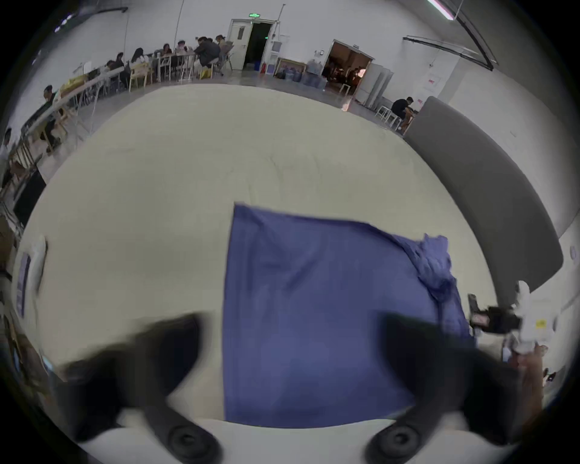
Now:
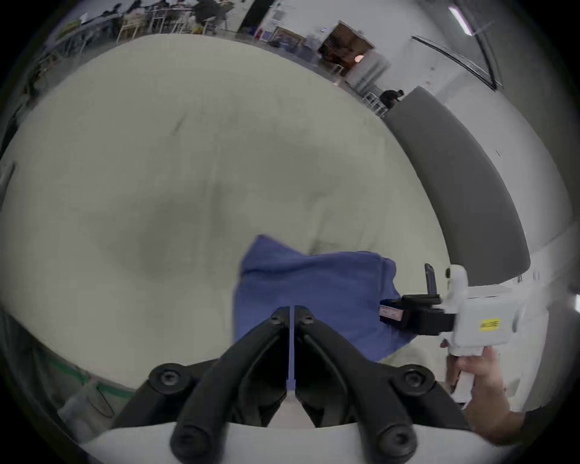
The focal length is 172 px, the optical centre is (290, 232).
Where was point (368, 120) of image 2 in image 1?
[393, 148]
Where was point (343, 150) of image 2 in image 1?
[383, 204]
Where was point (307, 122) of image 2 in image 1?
[346, 183]
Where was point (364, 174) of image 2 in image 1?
[406, 224]
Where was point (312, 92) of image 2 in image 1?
[338, 137]
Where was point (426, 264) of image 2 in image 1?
[468, 294]
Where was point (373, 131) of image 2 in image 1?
[401, 161]
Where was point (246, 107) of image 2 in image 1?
[288, 182]
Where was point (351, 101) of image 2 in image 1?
[373, 131]
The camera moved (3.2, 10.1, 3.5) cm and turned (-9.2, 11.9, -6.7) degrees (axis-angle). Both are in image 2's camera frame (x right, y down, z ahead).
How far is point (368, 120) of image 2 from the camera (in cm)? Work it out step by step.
In image 1: (393, 148)
Lens distortion: too large to triangulate
Depth by eye ~ 78.9 cm
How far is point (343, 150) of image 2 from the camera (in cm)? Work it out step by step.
In image 1: (383, 204)
Lens distortion: too large to triangulate
Depth by eye ~ 42.0 cm
